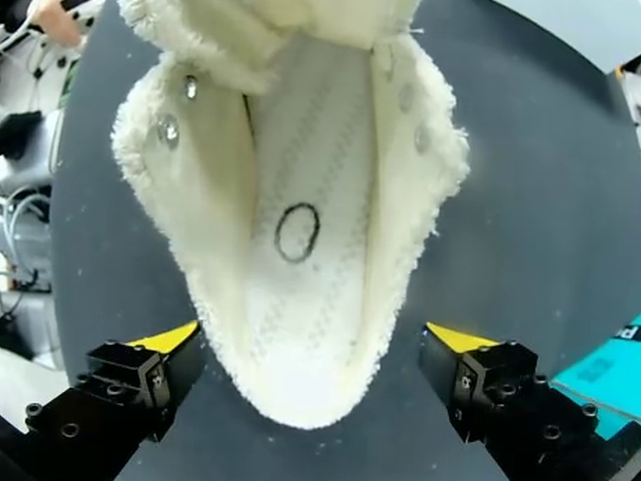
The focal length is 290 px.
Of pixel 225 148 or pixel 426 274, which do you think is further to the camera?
pixel 426 274

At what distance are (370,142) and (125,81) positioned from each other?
181mm

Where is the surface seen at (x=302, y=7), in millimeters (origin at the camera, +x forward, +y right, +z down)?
(86, -6, -88)

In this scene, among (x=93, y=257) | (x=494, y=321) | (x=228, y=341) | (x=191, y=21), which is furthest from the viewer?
(x=494, y=321)

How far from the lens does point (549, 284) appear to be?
0.18m

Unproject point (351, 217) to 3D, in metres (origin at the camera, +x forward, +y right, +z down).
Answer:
(0.157, 0.016, -0.012)

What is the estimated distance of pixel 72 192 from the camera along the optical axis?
0.15m

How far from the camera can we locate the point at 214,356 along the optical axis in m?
0.16

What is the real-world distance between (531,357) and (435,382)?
39 mm

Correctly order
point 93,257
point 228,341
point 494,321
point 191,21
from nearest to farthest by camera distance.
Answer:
point 191,21, point 228,341, point 93,257, point 494,321

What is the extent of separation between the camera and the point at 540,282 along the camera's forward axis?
6.99 inches

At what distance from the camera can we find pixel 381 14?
7.7 cm

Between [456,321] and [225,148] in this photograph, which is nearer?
[225,148]

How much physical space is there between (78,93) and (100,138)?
0.199 feet

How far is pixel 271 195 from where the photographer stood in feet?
0.51

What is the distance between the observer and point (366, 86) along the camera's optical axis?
16.4 centimetres

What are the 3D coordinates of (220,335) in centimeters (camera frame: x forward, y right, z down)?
(10.5, -3.8, 3.7)

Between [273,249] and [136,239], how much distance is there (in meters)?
0.09

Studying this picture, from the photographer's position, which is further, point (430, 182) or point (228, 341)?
point (228, 341)

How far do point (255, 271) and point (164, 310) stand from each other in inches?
2.53

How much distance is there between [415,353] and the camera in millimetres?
166

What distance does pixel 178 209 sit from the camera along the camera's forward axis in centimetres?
8.3

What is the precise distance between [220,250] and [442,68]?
19.6 centimetres
